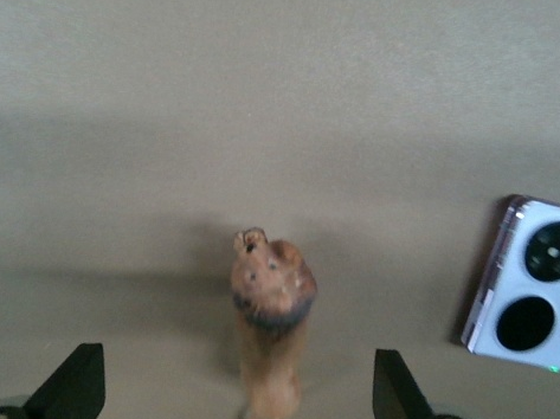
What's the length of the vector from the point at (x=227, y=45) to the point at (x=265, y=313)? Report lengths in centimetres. Somewhere around 12.4 cm.
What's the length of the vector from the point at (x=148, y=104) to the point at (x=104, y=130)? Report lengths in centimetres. Somewhere around 2.4 cm.
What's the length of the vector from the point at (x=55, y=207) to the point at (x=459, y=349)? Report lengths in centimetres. Somewhere around 22.4 cm.
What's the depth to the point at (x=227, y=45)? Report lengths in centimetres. Somewhere near 21.0 cm.
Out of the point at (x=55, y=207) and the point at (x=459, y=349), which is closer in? It looks like the point at (x=55, y=207) is nearer.
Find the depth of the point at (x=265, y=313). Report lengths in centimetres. Roughly 16.0 cm.
